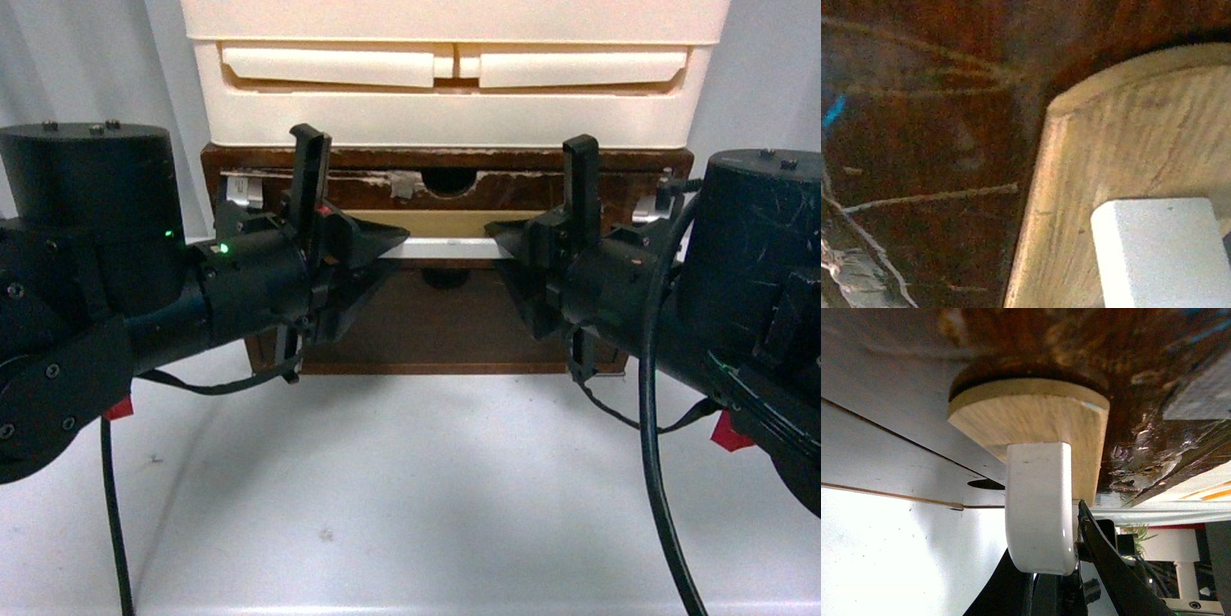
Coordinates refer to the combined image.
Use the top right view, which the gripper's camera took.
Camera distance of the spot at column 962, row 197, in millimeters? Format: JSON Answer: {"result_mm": 65}
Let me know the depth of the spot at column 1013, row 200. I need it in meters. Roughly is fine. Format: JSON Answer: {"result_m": 0.07}
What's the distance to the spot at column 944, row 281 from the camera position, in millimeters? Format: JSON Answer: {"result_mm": 85}
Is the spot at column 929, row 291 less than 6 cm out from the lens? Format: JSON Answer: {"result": false}
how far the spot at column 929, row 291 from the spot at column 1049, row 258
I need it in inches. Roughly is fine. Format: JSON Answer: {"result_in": 1}
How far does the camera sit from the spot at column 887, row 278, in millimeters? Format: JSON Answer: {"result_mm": 84}
